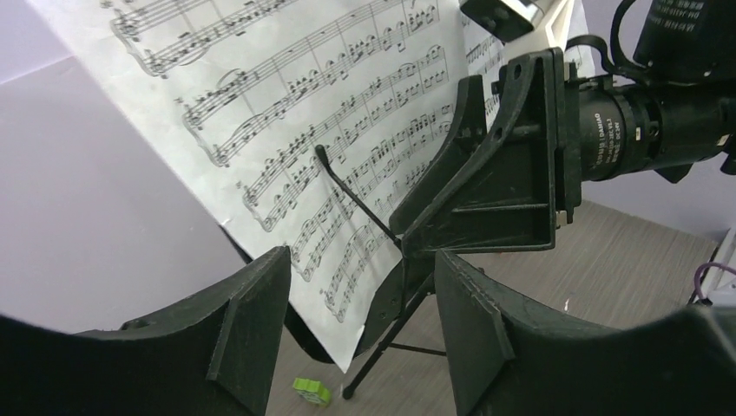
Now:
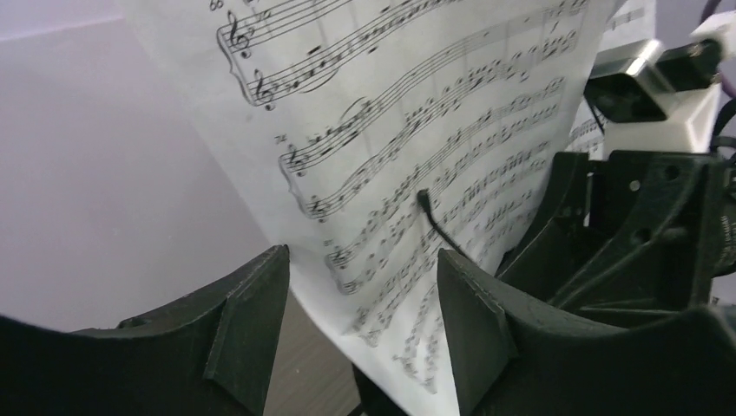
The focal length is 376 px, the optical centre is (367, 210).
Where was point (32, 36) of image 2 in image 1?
[39, 66]
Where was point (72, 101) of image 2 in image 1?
[83, 117]
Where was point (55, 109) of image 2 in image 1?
[70, 126]
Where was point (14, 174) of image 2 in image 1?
[48, 186]
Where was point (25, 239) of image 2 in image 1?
[68, 240]
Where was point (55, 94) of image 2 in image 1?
[68, 113]
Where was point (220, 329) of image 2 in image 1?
on the gripper
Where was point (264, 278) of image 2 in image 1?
on the gripper
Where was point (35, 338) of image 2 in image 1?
on the gripper
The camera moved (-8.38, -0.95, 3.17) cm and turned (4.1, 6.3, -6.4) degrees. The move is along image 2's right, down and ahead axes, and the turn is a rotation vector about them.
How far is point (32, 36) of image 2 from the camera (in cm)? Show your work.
In image 1: (39, 66)
Lens distortion: small
Without the rotation = (39, 66) rotated by (-4.1, -6.3, 6.4) degrees = (-11, 42)
Shift in x = -11 - 32 = -43 px
Pixels from centre = -11 - 367 = -378 px
Depth = (focal length * move right - pixels from centre * move ahead) / shift = (376 * (-8.38) - (-378) * 3.17) / (-43) = (-3150.88 - (-1198.26)) / (-43) = -1952.62 / (-43) = 45.4 cm
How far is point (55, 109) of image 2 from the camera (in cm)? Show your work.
In image 1: (70, 126)
Lens distortion: small
Without the rotation = (70, 126) rotated by (-4.1, -6.3, 6.4) degrees = (14, 110)
Shift in x = 14 - 55 = -41 px
Pixels from centre = 14 - 367 = -353 px
Depth = (focal length * move right - pixels from centre * move ahead) / shift = (376 * (-8.38) - (-353) * 3.17) / (-41) = (-3150.88 - (-1119.01)) / (-41) = -2031.87 / (-41) = 49.6 cm
